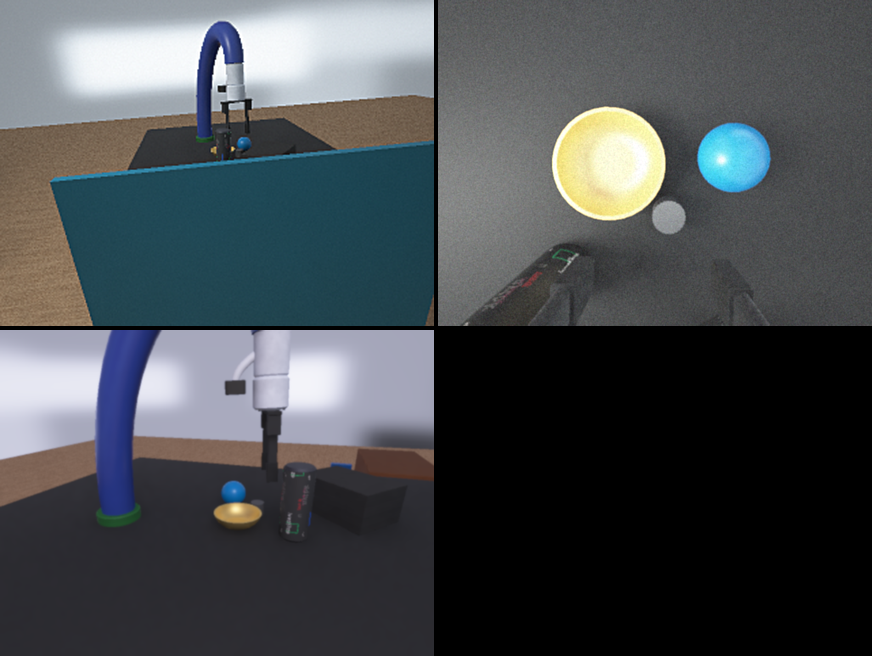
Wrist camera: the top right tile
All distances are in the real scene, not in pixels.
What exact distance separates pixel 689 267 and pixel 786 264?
92 millimetres

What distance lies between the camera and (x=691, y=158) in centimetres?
24.2

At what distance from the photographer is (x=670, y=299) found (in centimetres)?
24.5

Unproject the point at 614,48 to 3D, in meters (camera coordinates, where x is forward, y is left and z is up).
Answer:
(0.240, 0.038, 0.107)

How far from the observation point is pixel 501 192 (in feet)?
0.796

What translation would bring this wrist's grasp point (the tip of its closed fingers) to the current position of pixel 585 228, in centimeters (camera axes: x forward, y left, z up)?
(9.3, 6.5, 0.4)

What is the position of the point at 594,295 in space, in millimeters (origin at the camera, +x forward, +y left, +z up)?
(244, 58, -126)

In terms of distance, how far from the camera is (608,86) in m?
0.241

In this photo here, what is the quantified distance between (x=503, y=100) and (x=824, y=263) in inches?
13.36

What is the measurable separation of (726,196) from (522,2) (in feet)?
0.860

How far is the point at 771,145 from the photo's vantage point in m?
0.242

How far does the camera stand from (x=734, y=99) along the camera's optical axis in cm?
24.1

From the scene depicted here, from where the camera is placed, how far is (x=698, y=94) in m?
0.241

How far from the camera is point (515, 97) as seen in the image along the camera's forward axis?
24.1 centimetres

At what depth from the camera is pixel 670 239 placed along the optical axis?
0.244m

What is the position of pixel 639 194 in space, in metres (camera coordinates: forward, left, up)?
(0.228, 0.014, -0.029)

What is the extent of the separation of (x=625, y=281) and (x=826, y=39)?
0.966 feet

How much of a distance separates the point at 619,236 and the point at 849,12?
30.0 cm

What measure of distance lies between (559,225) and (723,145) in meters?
0.167
